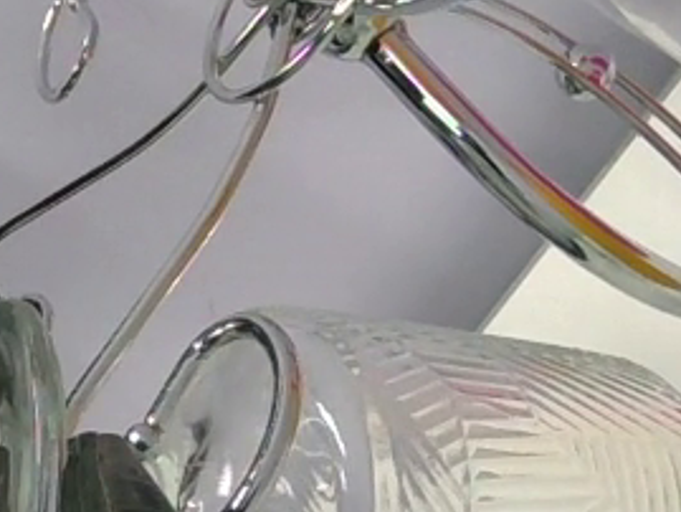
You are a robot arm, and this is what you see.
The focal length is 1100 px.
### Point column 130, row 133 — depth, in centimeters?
57.8 centimeters

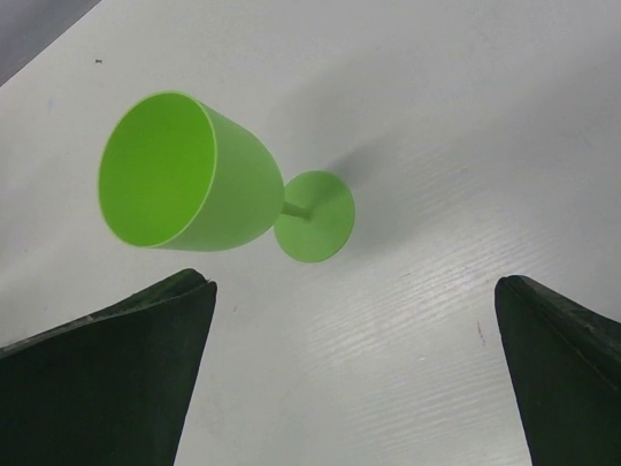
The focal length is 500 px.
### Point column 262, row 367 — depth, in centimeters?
41.3 centimeters

